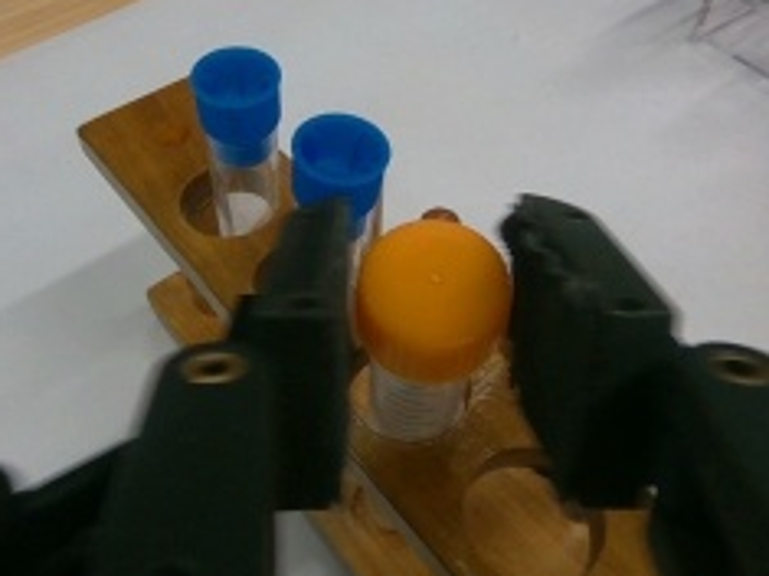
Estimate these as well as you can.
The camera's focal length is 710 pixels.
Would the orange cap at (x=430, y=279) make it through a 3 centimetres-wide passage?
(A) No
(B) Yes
B
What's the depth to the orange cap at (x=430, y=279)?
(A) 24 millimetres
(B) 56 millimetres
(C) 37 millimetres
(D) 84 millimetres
D
